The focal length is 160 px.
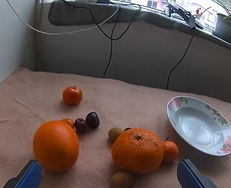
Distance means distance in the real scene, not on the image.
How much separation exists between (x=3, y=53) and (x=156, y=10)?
45.28 inches

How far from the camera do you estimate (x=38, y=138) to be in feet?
0.579

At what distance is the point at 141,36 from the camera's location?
502mm

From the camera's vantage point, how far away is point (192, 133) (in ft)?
0.997

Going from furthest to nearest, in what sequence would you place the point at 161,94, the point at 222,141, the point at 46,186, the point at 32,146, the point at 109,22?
the point at 109,22 → the point at 161,94 → the point at 222,141 → the point at 32,146 → the point at 46,186

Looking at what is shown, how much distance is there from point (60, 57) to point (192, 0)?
1.196 m

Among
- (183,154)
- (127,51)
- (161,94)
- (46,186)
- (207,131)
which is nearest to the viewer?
(46,186)

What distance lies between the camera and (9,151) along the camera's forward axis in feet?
0.640

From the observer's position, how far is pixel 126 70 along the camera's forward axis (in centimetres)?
56.2

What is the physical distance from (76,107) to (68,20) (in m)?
0.317

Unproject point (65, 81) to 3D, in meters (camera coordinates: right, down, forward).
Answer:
(-0.124, -0.032, 0.387)

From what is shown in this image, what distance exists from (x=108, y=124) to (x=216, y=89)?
575mm

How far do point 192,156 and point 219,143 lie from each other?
0.283 ft

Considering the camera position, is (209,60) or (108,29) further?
(209,60)

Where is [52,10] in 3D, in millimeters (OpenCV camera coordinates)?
(-197, -278, 443)

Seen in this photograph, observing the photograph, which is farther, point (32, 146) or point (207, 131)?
point (207, 131)

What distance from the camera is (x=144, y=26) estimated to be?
484 mm

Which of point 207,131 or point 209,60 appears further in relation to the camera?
point 209,60

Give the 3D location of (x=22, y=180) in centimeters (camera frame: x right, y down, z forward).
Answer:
(-5.5, 4.9, 7.3)

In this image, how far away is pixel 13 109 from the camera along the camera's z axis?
0.274 metres

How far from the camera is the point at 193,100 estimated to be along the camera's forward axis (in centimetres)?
37.1

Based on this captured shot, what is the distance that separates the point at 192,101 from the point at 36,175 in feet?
1.229

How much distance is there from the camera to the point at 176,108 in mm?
342
